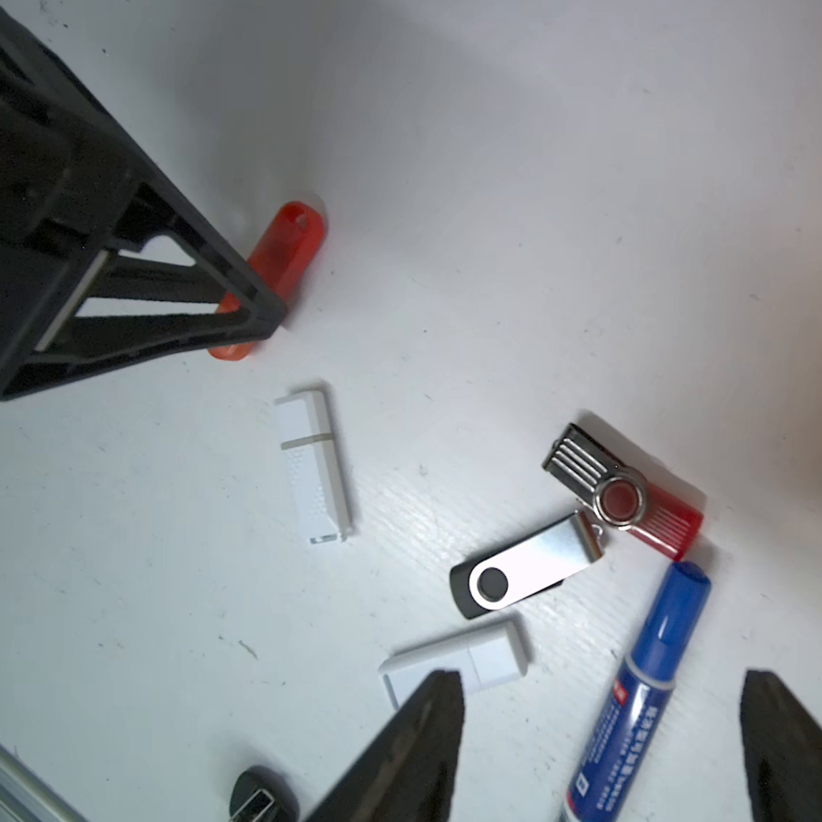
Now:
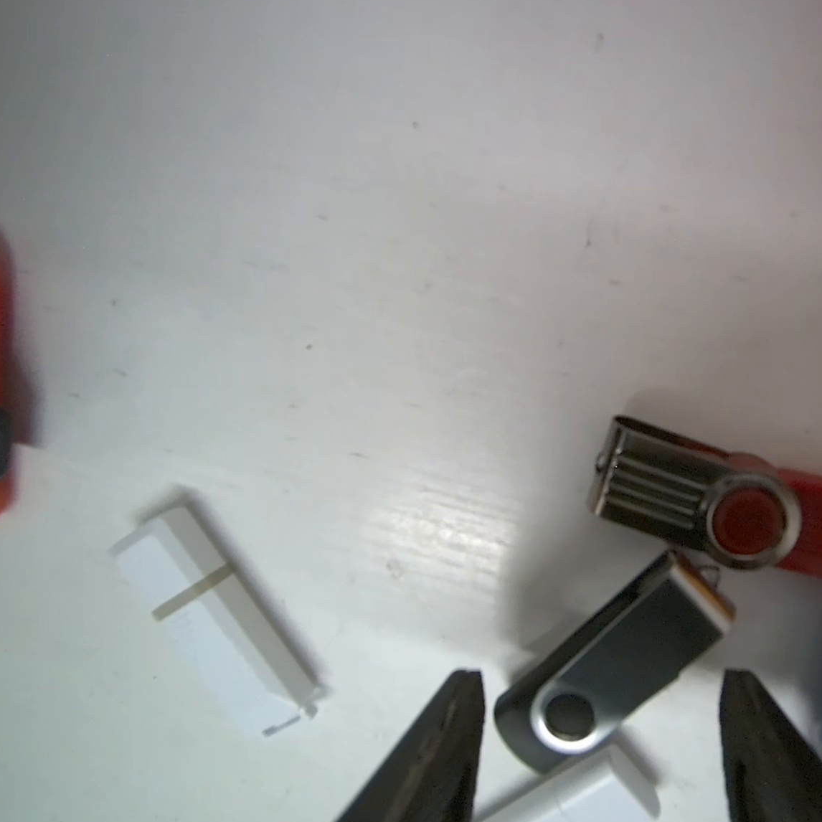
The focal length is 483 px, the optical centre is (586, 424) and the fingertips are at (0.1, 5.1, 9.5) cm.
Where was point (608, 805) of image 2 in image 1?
[496, 657]
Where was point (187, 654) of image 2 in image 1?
[291, 475]
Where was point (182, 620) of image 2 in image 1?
[297, 453]
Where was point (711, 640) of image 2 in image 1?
[585, 565]
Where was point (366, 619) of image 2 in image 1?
[395, 494]
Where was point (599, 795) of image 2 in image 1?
[493, 649]
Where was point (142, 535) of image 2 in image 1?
[295, 398]
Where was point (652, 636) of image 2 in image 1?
[552, 552]
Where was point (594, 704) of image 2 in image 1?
[510, 581]
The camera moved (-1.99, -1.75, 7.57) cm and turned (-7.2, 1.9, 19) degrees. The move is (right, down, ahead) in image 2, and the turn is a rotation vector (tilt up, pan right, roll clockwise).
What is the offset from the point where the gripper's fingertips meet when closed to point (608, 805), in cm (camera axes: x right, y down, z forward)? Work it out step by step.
In image 1: (496, 657)
Lens distortion: small
With the camera's turn undone = (496, 657) rotated by (7.2, -1.9, -19) degrees = (552, 606)
Parallax in y = 606 - 805 = -199 px
Pixels from centre = 606 - 424 = 182 px
Depth = (focal length × move down - pixels from centre × move ahead) / parallax = (483 × (-1.75) - 182 × 7.57) / (-199) = (-845.25 - 1377.74) / (-199) = -2222.99 / (-199) = 11.2 cm
Right of the camera ≈ 0.5 cm
Down from the camera ≈ 8.3 cm
From the fingertips = (right, down, depth) - fingertips = (0.5, 8.3, 11.2) - (0.1, 5.1, 9.5) = (0.4, 3.2, 1.7) cm
Between the fingers? no
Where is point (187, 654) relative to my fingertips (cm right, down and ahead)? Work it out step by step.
In image 1: (291, 475)
Lens distortion: small
With the camera's turn undone = (291, 475) rotated by (7.2, -1.9, -19) degrees = (297, 512)
Parallax in y = 512 - 654 = -142 px
Pixels from centre = 512 - 424 = 88 px
Depth = (focal length × move down - pixels from centre × move ahead) / parallax = (483 × (-1.75) - 88 × 7.57) / (-142) = (-845.25 - 666.16) / (-142) = -1511.41 / (-142) = 10.6 cm
Right of the camera ≈ -8.8 cm
Down from the camera ≈ 4.7 cm
From the fingertips = (right, down, depth) - fingertips = (-8.8, 4.7, 10.6) - (0.1, 5.1, 9.5) = (-8.9, -0.4, 1.1) cm
Between the fingers? no
